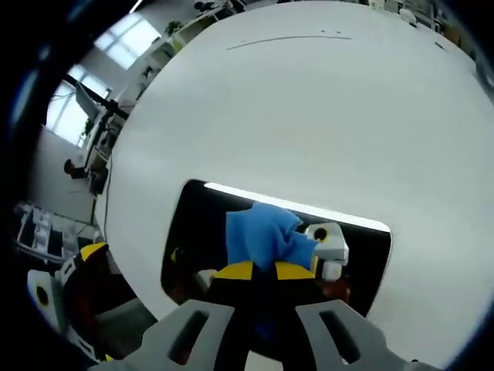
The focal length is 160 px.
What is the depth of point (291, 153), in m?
0.157
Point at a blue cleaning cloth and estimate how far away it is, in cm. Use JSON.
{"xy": [263, 237], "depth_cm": 10.7}
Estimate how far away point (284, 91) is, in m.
0.184
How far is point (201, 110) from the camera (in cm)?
23.7
